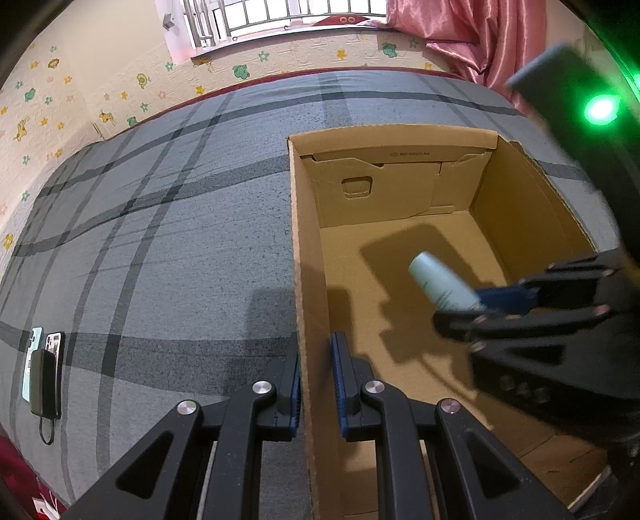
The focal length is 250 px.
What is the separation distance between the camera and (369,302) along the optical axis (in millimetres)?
218

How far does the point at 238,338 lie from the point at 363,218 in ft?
0.583

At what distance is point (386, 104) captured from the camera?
452 millimetres

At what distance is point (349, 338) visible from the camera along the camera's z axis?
0.664 feet

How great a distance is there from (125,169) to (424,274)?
2.413 feet

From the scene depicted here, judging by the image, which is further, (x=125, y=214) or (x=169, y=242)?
(x=125, y=214)

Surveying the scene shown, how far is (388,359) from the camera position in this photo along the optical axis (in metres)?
0.190

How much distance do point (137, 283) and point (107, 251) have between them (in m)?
0.142

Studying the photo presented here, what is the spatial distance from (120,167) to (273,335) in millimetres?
704

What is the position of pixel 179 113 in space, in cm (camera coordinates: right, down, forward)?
(-46.3, -55.8, 60.4)

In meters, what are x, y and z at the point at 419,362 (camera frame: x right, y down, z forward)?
(0.087, 0.071, 0.184)

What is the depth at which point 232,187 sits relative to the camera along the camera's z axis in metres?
0.344

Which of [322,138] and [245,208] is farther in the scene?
[245,208]

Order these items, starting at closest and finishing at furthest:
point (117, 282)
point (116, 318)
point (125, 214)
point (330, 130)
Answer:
point (330, 130) → point (116, 318) → point (117, 282) → point (125, 214)

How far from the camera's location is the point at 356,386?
81mm

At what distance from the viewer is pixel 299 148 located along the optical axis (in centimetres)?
18.7

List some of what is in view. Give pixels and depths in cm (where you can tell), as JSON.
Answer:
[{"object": "grey plaid sheet", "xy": [160, 239], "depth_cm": 30.6}, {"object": "pink curtain", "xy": [459, 27]}, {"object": "dark power bank", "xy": [44, 383]}]

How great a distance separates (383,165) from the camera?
0.207m
